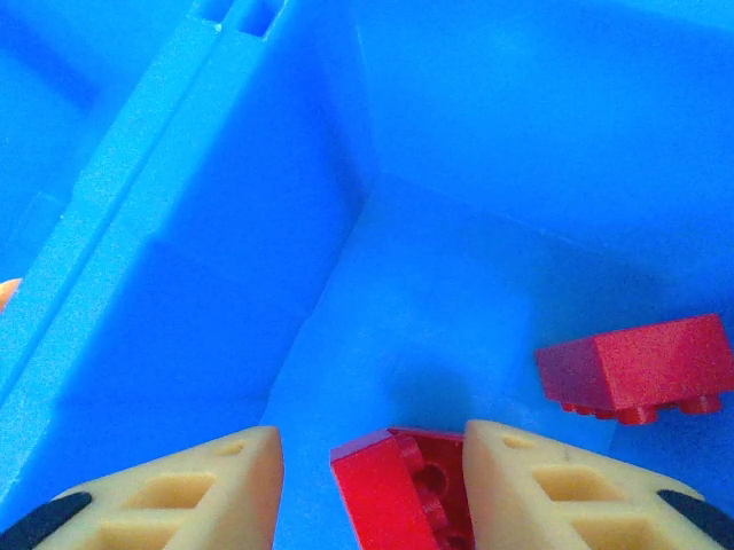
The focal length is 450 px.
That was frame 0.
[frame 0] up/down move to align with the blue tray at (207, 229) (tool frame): 3.8 cm up
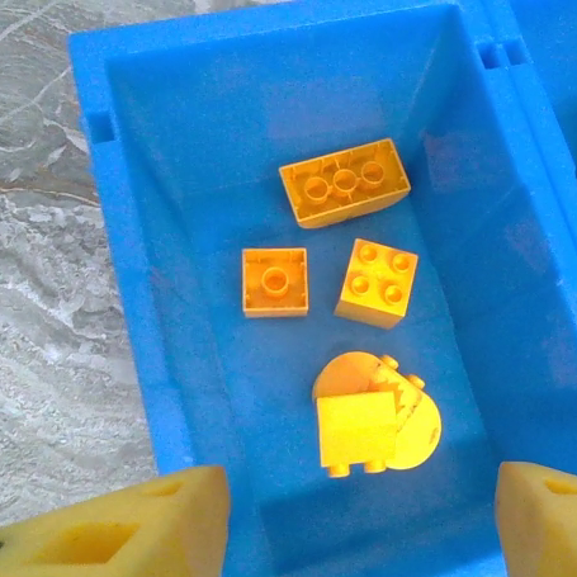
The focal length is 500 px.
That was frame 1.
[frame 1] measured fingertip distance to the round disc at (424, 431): 14.4 cm
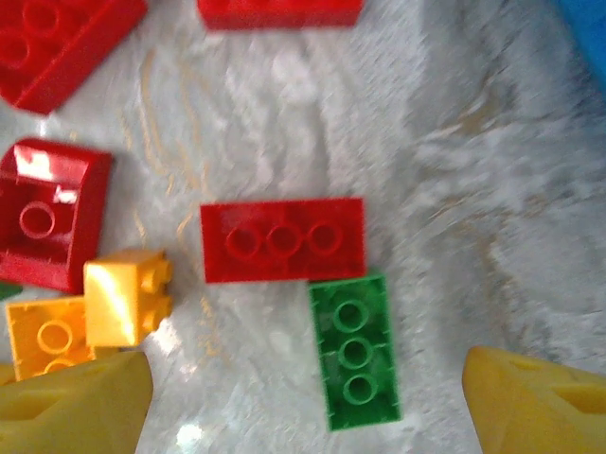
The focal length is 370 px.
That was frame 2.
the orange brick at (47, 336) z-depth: 14.7 cm
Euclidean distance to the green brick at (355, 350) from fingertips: 7.3 cm
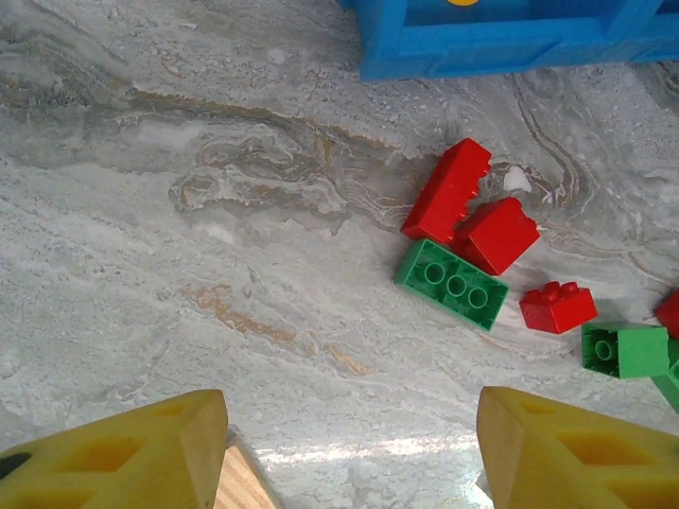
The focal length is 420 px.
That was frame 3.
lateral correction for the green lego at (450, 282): right
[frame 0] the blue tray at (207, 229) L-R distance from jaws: 3.7 cm to the left
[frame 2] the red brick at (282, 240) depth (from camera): 14.9 cm
